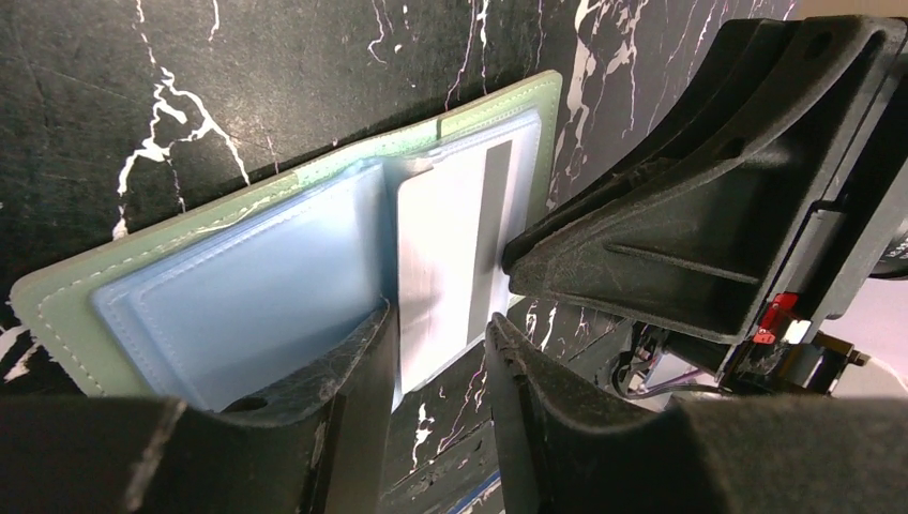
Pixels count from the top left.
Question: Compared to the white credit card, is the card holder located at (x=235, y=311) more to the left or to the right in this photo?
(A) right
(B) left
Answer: B

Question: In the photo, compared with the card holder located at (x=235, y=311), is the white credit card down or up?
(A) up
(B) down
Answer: A

